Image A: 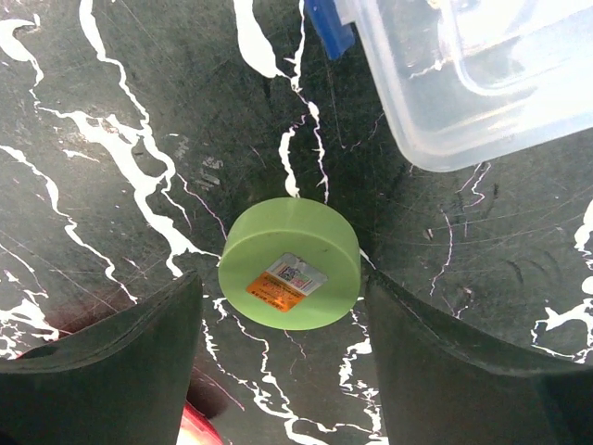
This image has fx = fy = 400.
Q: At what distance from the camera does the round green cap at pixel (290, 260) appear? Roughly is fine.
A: Depth: 13 centimeters.
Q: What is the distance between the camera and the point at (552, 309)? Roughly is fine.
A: Somewhere near 16 centimeters.
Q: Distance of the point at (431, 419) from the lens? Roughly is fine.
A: The point at (431, 419) sits about 8 centimeters away.
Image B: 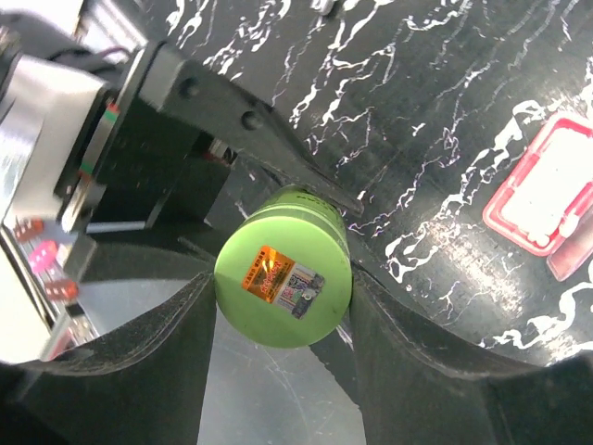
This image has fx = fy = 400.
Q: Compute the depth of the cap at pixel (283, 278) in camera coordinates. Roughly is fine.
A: Maybe 14 centimeters.
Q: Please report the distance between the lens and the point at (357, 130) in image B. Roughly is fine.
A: 46 centimeters or so.
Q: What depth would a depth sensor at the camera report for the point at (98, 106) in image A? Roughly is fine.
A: Roughly 12 centimeters from the viewpoint.
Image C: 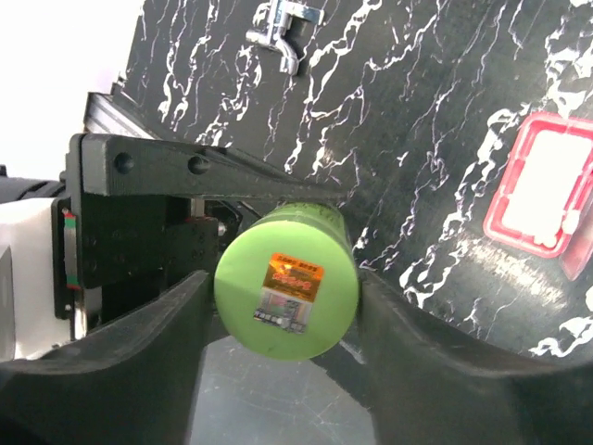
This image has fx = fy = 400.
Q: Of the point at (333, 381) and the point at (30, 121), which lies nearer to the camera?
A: I'd say the point at (333, 381).
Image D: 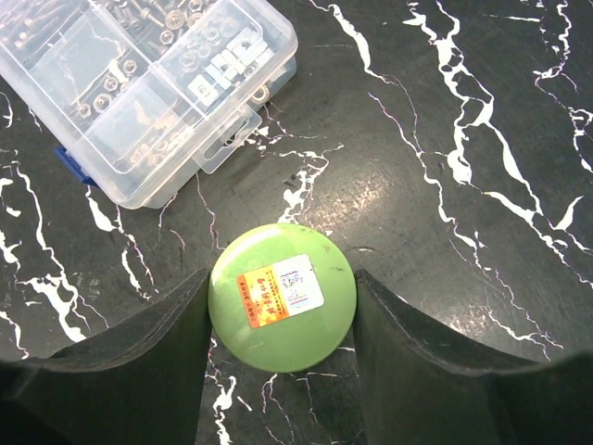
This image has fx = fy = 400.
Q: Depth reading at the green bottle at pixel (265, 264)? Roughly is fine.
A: It's 13 centimeters away.
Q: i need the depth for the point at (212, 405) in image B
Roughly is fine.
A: Around 62 centimeters.
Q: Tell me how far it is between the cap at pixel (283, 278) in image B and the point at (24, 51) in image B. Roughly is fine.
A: It comes to 17 centimeters.
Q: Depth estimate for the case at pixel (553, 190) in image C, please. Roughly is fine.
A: I'd say 35 centimeters.
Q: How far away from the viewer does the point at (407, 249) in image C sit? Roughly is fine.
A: Around 44 centimeters.
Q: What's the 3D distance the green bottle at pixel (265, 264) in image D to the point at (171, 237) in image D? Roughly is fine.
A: I'd say 14 centimeters.
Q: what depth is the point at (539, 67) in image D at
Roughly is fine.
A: Depth: 24 centimeters.
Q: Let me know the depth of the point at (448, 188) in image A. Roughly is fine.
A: The point at (448, 188) in image A sits about 13 centimeters away.
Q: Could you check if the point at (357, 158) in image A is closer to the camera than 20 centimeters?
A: yes
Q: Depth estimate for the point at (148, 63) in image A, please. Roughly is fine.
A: Somewhere near 11 centimeters.
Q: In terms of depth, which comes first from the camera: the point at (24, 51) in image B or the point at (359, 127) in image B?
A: That would be the point at (24, 51) in image B.
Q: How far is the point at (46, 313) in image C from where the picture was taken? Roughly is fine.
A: 15 centimeters or so.
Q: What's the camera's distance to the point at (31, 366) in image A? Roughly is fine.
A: It's 6 centimeters away.
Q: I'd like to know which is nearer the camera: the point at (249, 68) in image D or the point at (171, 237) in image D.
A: The point at (249, 68) in image D, I think.
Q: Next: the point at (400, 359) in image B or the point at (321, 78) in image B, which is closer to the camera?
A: That would be the point at (400, 359) in image B.
